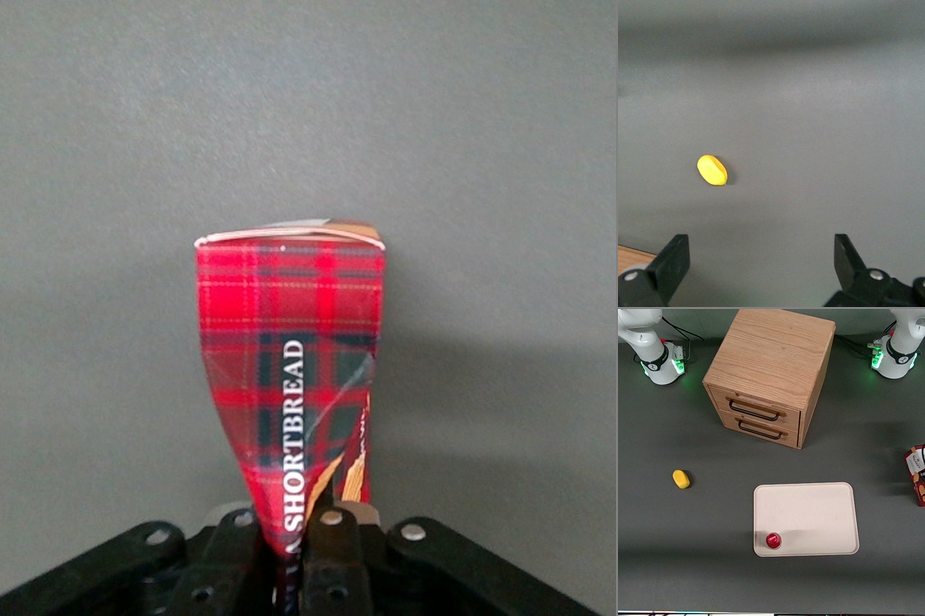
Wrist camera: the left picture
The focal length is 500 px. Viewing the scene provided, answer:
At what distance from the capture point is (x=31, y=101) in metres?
0.22

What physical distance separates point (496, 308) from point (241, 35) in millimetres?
158

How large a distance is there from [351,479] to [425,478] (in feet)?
0.31

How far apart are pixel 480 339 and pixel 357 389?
4.73 inches

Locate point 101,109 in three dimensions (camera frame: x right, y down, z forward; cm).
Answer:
(-8.8, -8.4, 21.6)

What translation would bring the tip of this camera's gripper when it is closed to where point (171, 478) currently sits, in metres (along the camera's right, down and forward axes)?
(-0.059, 0.025, 0.071)

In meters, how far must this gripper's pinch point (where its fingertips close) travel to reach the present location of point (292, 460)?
0.05

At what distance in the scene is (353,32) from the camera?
0.20 metres

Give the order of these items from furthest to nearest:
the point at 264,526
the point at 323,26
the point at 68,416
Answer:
the point at 68,416 → the point at 323,26 → the point at 264,526

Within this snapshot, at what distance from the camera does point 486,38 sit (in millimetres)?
202

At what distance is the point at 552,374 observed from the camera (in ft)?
0.71

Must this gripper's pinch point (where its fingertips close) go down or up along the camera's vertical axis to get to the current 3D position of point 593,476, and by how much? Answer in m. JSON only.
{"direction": "down", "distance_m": 0.023}

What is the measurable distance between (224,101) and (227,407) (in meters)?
0.15

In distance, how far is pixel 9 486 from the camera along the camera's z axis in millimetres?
239

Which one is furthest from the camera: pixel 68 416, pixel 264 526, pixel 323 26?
pixel 68 416

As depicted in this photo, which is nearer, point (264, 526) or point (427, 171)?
point (264, 526)

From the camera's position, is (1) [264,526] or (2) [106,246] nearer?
(1) [264,526]

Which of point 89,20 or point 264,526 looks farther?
point 89,20

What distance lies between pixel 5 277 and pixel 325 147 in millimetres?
153

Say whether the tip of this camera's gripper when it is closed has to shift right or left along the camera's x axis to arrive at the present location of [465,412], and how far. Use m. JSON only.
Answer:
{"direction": "right", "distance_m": 0.075}

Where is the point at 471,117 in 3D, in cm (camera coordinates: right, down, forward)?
(6.9, -8.0, 20.6)

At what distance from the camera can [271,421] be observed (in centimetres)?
11.3

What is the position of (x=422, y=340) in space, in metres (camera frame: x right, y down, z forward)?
(0.051, 0.015, 0.218)

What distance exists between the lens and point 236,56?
20.9cm

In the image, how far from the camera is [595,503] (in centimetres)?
22.2

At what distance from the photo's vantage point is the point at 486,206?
0.688 feet

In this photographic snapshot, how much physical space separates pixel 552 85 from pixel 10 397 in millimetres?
275
